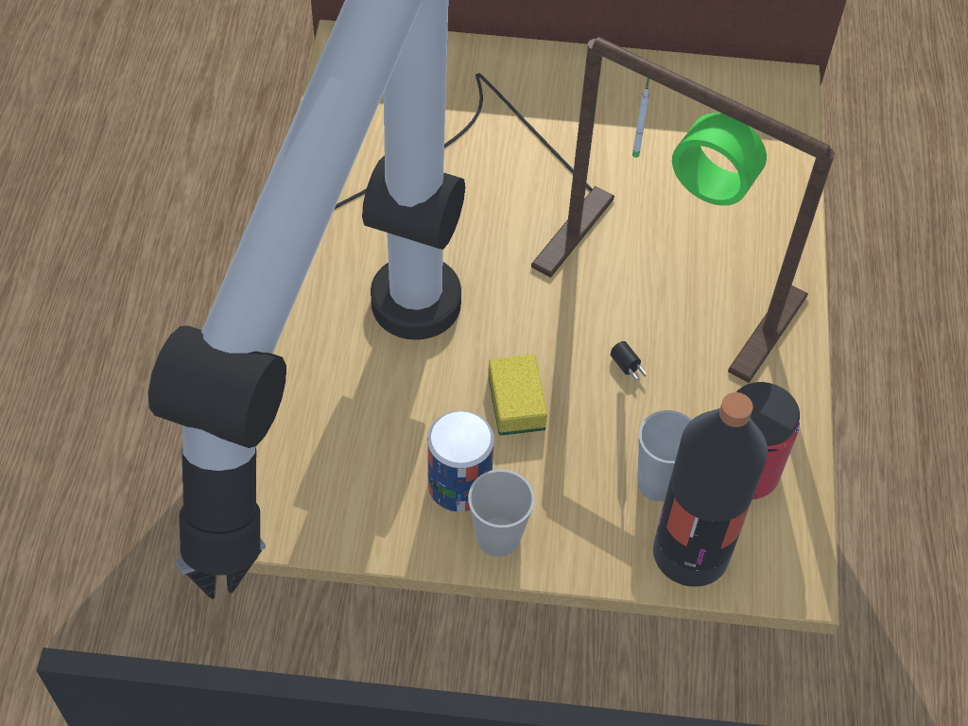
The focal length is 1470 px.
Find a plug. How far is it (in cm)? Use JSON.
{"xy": [627, 359], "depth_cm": 179.3}
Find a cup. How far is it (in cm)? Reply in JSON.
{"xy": [663, 445], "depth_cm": 170.6}
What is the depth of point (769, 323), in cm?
181.9
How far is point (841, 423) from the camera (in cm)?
269.1
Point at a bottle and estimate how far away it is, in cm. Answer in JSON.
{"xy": [710, 492], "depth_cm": 148.0}
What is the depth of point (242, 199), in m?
2.95
